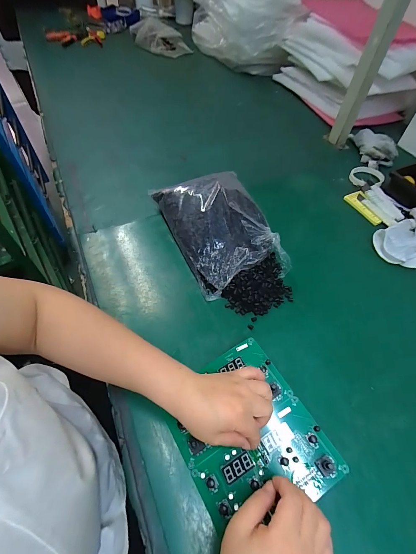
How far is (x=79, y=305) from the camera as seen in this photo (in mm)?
333

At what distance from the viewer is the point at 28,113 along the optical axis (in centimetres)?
225.5

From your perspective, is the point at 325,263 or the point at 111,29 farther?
the point at 111,29

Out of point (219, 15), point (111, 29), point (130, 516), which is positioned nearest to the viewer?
point (130, 516)

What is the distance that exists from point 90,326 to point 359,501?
39.0cm

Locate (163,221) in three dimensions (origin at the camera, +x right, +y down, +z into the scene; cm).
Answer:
(-9.9, -12.2, 60.9)

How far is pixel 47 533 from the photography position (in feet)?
0.614

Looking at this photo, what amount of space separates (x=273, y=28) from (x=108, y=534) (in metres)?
1.440

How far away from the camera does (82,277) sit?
0.517 m

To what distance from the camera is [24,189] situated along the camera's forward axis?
1071mm

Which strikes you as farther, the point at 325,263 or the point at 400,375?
the point at 325,263

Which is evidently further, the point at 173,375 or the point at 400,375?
the point at 400,375

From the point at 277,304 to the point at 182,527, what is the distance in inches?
13.34

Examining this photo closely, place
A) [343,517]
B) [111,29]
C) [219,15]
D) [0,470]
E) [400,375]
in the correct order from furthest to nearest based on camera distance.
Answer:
[111,29] > [219,15] > [400,375] > [343,517] > [0,470]

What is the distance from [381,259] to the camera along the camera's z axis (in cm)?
56.1

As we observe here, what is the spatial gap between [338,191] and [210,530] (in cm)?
74.2

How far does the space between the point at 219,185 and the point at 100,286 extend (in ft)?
1.015

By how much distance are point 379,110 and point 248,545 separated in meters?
1.233

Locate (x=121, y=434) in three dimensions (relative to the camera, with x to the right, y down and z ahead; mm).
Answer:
(-116, 214, 355)

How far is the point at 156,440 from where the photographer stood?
350 millimetres

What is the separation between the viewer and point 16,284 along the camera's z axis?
31.3 centimetres

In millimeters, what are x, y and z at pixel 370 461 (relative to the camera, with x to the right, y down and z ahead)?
(213, 242, 333)

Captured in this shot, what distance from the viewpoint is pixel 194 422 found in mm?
290
